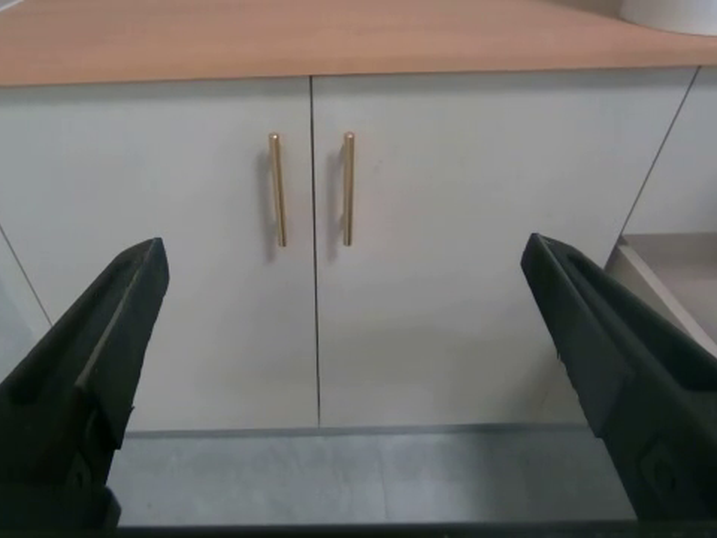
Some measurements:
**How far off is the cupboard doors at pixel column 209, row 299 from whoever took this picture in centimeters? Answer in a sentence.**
I'd say 68.8 cm.

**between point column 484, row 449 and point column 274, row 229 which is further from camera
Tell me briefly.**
Probably point column 484, row 449.

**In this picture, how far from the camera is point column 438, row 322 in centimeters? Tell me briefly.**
Somewhere near 76.1 cm.

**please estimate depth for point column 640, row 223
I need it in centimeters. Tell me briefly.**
Around 66.9 cm.

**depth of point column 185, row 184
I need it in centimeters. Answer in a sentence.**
Its depth is about 56.6 cm.

